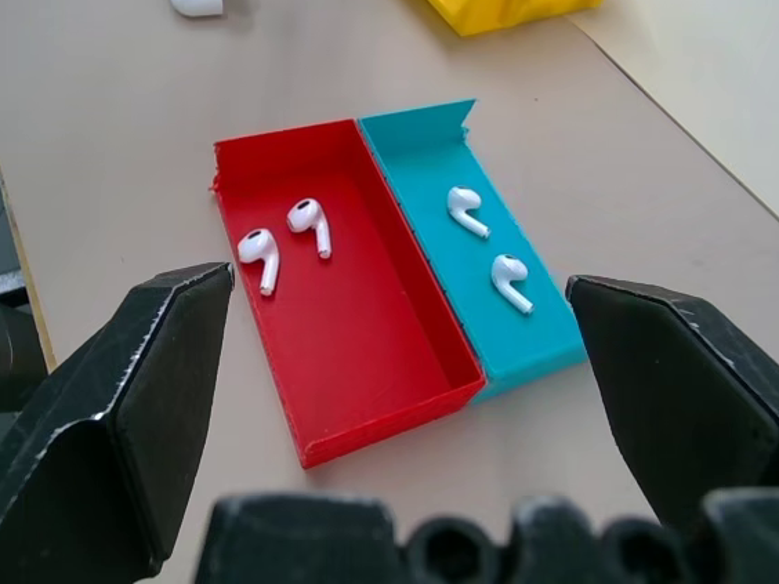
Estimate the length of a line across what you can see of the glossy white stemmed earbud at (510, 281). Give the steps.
Actual size ≈ 2.6 cm
Edges: (506, 254), (514, 305)
Size in the image = √((514 − 506)² + (305 − 254)²) = 52 px
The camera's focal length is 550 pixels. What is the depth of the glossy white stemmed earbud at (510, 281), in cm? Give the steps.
Depth = focal length × actual size / size in the image = 550 × 2.6 / 52 = 27.5 cm
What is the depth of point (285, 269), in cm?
26.1
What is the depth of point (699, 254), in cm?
30.7
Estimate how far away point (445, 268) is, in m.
0.277
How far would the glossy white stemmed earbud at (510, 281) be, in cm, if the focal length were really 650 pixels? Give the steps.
Depth = focal length × actual size / size in the image = 650 × 2.6 / 52 = 32.5 cm
